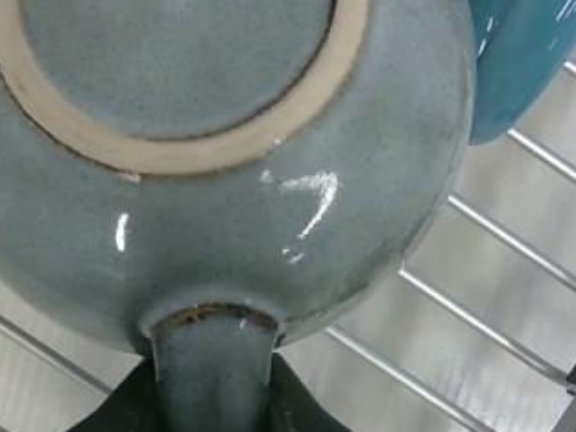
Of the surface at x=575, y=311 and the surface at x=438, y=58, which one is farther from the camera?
The surface at x=575, y=311
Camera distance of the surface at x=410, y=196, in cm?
11.3 centimetres
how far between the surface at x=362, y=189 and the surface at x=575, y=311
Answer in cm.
16.6 centimetres
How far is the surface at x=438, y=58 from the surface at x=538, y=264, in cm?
15.1 centimetres
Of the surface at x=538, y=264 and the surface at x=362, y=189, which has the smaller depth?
The surface at x=362, y=189
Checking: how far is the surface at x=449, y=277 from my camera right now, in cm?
24.2 centimetres
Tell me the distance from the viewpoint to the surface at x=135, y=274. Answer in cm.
10.5 centimetres
